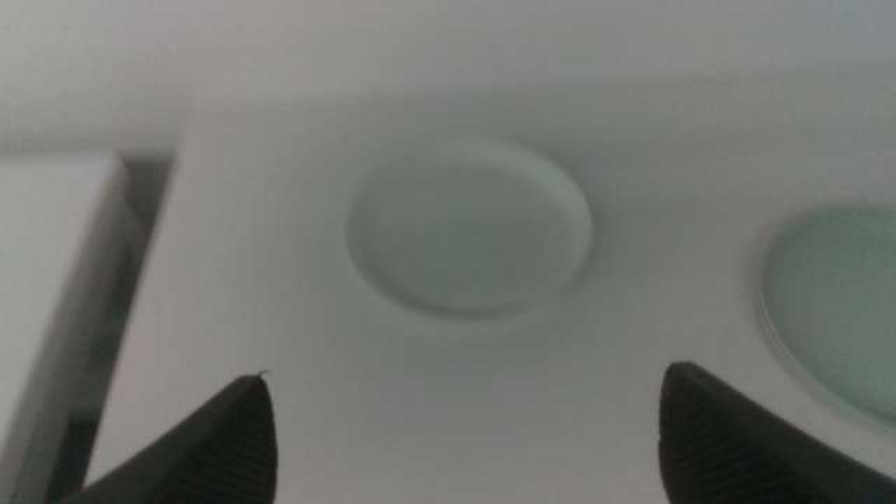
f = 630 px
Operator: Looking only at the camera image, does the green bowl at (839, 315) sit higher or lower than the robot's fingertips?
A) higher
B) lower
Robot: A
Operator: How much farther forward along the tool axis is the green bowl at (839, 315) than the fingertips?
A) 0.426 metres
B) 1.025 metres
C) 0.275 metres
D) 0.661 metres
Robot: C
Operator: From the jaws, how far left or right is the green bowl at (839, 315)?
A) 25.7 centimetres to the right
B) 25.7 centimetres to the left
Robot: A
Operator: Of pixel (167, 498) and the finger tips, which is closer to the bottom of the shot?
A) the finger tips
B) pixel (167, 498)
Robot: B
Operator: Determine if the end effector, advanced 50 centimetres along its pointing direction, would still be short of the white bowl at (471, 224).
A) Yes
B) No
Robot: B
